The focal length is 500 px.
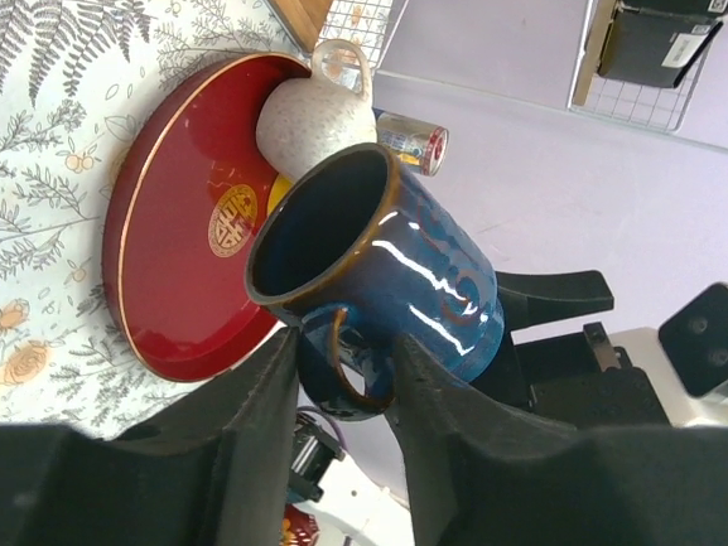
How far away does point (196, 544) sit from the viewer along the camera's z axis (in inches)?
2.44

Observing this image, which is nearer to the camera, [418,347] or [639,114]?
[418,347]

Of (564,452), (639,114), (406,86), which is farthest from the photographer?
(406,86)

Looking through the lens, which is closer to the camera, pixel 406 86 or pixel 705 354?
pixel 705 354

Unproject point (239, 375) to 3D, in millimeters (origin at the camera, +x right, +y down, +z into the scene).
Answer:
(-26, 21, 102)

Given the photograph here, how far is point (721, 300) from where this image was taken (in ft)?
0.715

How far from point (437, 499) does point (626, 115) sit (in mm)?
390

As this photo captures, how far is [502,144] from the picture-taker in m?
0.632

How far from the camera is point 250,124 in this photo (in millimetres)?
428

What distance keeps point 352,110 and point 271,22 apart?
0.100m

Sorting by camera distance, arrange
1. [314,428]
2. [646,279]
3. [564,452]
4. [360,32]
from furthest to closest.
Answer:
[646,279] → [360,32] → [314,428] → [564,452]

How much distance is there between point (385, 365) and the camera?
0.492 ft

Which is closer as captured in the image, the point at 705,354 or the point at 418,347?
the point at 418,347

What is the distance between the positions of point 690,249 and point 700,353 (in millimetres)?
430

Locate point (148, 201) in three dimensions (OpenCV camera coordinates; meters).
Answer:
(-0.155, -0.052, 0.351)

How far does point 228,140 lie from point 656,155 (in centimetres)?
47.5

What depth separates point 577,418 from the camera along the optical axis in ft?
0.704

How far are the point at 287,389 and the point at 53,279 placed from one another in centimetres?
25.0

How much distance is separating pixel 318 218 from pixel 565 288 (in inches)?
5.27

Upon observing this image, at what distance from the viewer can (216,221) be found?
432 mm

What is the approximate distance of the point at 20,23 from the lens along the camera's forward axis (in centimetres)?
23.8

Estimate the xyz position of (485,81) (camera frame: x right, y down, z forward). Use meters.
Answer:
(0.150, -0.238, 0.621)

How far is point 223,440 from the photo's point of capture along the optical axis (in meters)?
0.068
